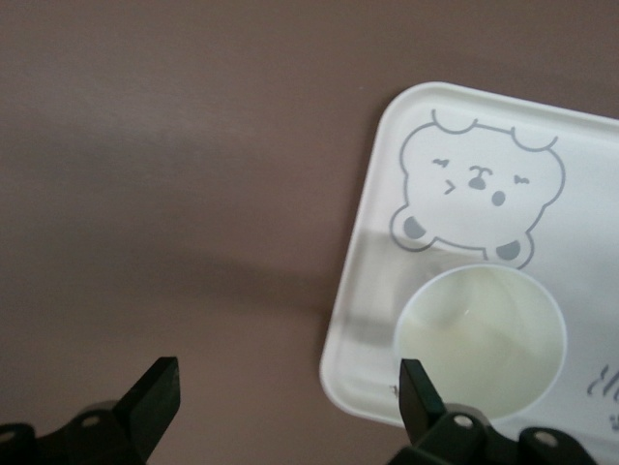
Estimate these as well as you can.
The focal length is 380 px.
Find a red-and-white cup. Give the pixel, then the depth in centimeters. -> not found
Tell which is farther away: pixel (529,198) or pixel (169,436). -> pixel (169,436)
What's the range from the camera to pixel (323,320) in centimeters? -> approx. 26.1 centimeters
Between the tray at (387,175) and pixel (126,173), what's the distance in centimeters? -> approx. 17.7 centimeters
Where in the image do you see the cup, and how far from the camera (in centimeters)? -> (481,344), 23.2 centimeters
